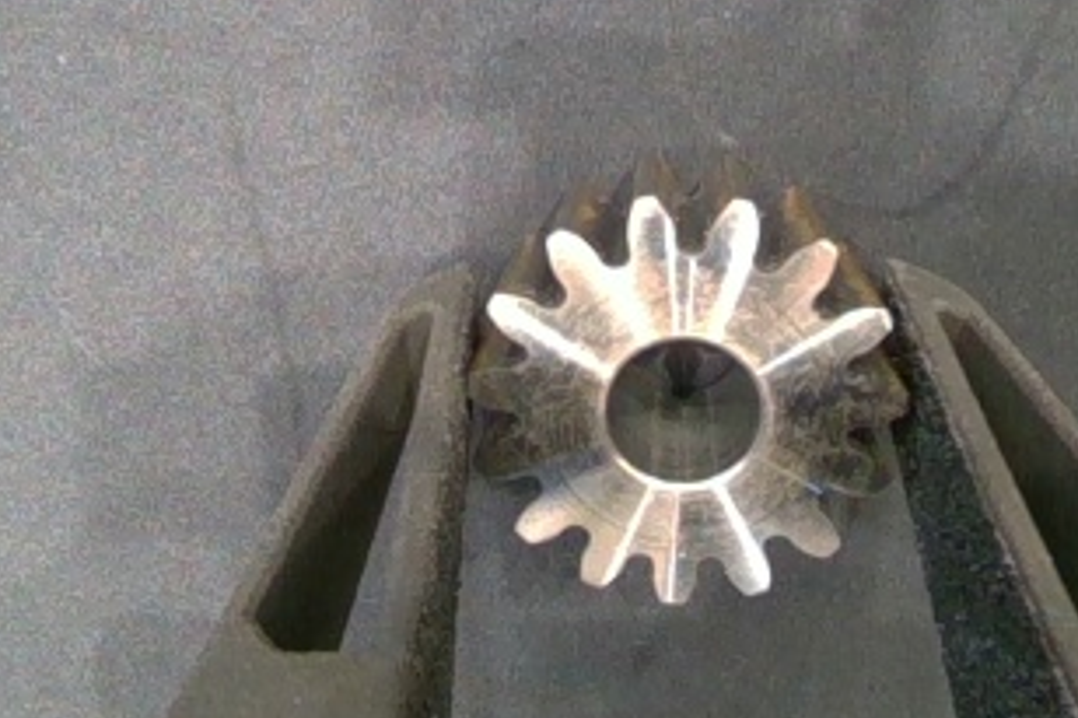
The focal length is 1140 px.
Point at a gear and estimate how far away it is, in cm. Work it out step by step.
Pixel: (687, 394)
Edge pixels: (686, 253), (686, 597)
Apparent span = 597 − 253 = 344 px
True span ≈ 3.4 cm
Depth = focal length × true span ÷ apparent span = 1140 × 3.4 ÷ 344 = 11.3 cm
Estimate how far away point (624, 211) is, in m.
0.120
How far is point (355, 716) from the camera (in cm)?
7.1
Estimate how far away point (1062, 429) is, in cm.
9.3
